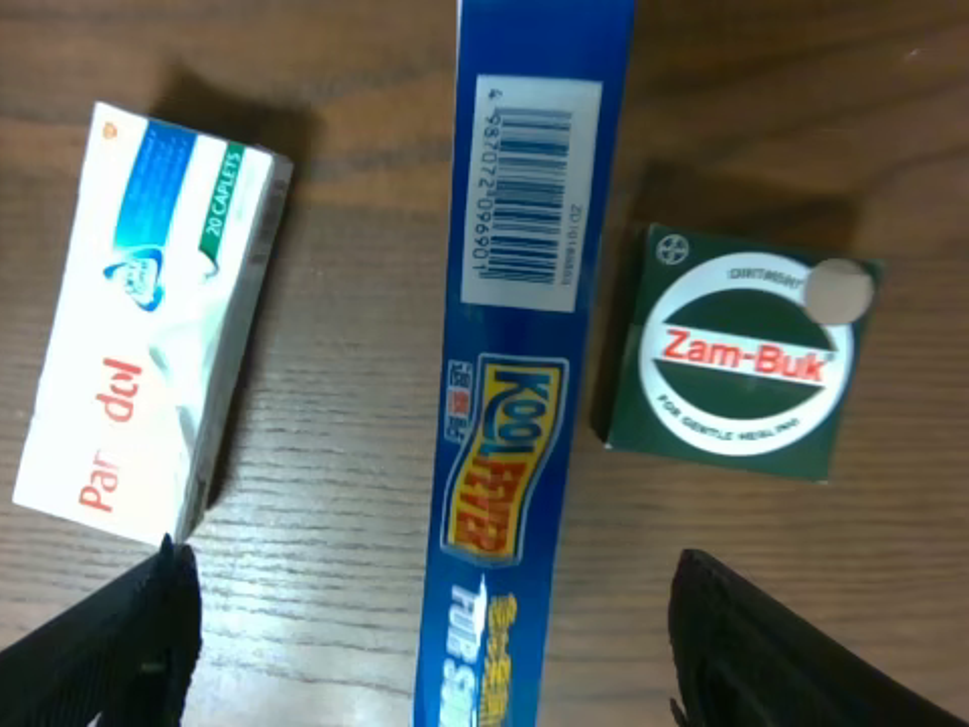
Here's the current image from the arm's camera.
> Okay, and how long is the white printed label seen at (535,112)?
3.4 centimeters.
> How wide is the white printed label seen at (535,112) from the gripper's point of view?
1.8 centimeters.
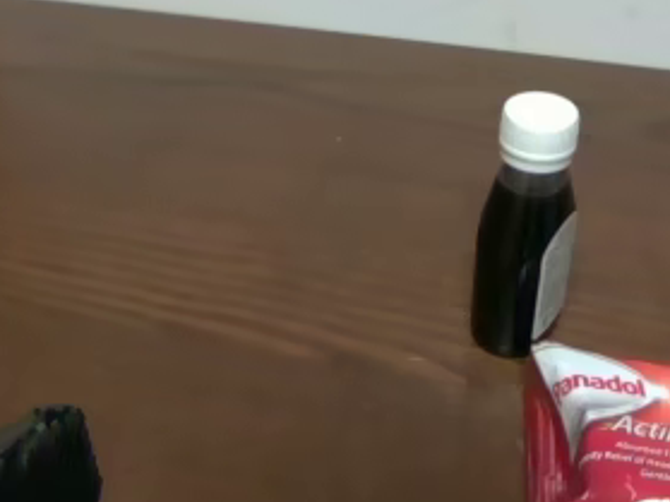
> How wide is the bottle from the gripper's point of view?
3.9 centimeters.
